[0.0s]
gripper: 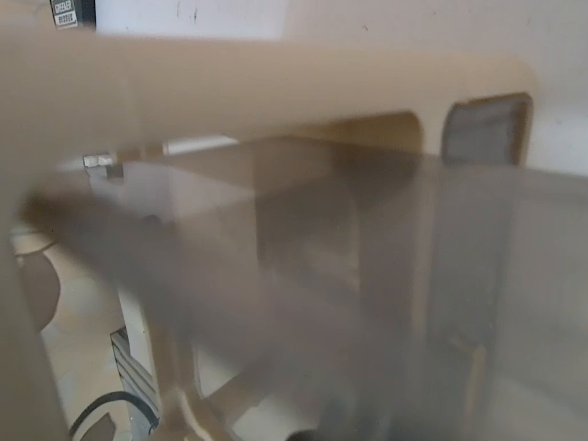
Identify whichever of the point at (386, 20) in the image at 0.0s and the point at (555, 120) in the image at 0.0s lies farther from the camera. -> The point at (386, 20) in the image at 0.0s
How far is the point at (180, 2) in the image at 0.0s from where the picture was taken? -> Approximately 10.9 inches
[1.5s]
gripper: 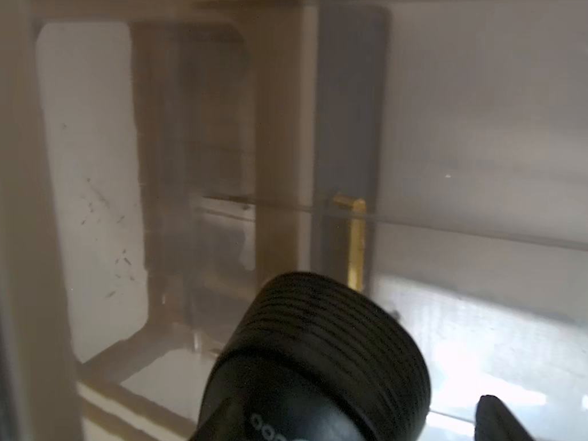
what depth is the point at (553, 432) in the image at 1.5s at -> Approximately 6.8 inches
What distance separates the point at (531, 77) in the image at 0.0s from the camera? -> Approximately 5.0 inches
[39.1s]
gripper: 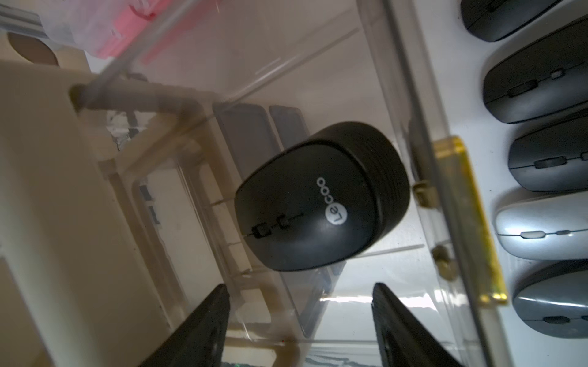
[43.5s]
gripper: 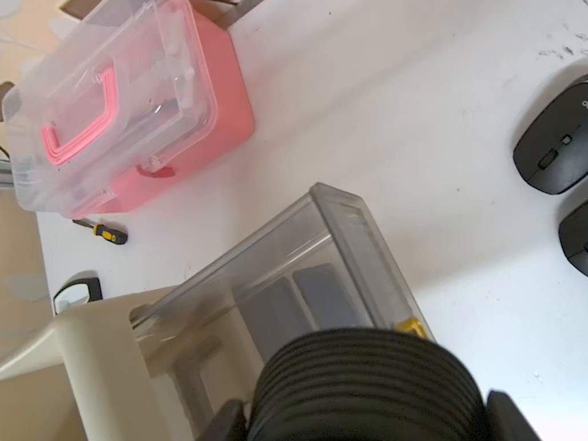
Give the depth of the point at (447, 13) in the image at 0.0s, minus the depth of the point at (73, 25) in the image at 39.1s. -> -5.3 inches
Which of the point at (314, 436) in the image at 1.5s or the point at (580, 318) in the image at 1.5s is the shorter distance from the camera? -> The point at (314, 436) in the image at 1.5s
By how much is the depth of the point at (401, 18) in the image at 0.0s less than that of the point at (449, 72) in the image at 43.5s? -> 7.0 inches
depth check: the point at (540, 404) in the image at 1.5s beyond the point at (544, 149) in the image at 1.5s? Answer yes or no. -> Yes
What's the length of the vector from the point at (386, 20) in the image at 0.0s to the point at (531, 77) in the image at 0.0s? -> Approximately 2.7 inches
